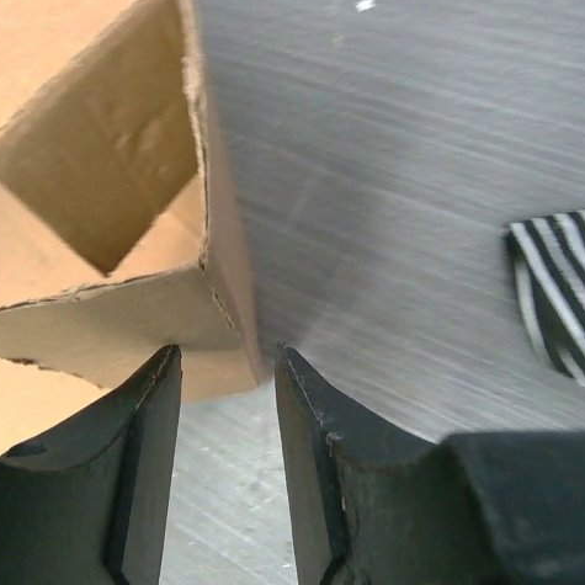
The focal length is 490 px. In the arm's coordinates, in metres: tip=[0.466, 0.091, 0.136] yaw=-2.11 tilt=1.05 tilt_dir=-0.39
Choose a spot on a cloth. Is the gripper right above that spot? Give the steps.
Cloth: pixel (583, 290)
Going straight down, the gripper lands at: (284, 361)
Gap right in the picture ≈ 0.137 m
Gap up in the picture ≈ 0.028 m
Picture right, in the arm's axes = (cos(yaw), sin(yaw)) = (cos(-2.11), sin(-2.11)) = (-0.513, -0.858)
Picture up, in the arm's axes = (-sin(yaw), cos(yaw)) = (0.858, -0.513)
Move = gap right × picture right + gap up × picture up = 0.137 × (-0.513, -0.858) + 0.028 × (0.858, -0.513) = (-0.046, -0.132) m
Target = tip + move = (0.466, 0.091) + (-0.046, -0.132) = (0.420, -0.041) m
Distance to move = √((-0.046)² + (-0.132)²) = 0.140 m
Lined up (within 0.02 m)? 0.140 ≥ 0.02, so no
